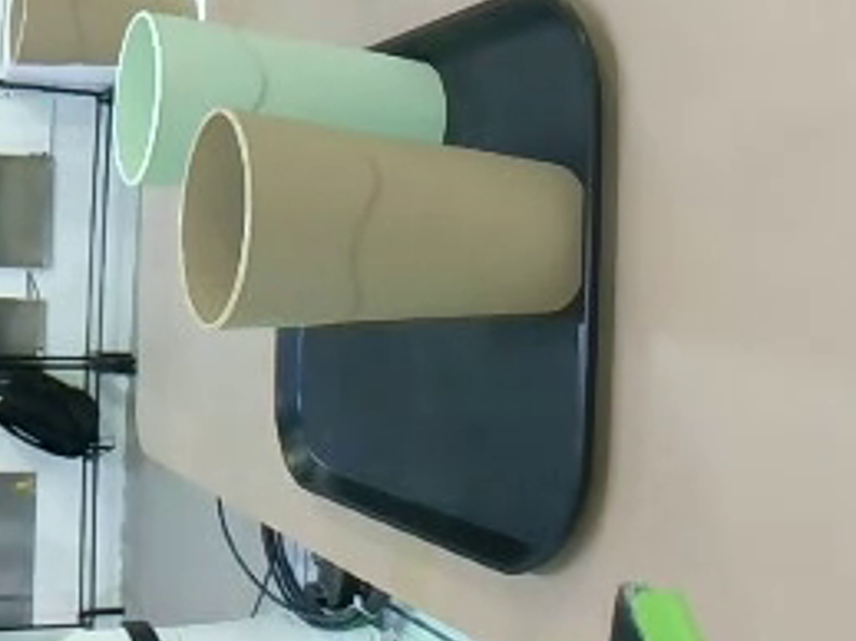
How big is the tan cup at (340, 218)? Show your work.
True size ≈ 16.7 cm
Endpoints: (183, 218), (583, 218)
Size in the image = 583 - 183 = 400 px
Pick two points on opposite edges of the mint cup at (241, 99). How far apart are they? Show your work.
True size ≈ 16.9 cm
Endpoints: (117, 99), (444, 99)
Size in the image = 444 - 117 = 327 px
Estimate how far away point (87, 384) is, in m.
4.282
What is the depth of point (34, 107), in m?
4.282
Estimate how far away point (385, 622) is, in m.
0.951
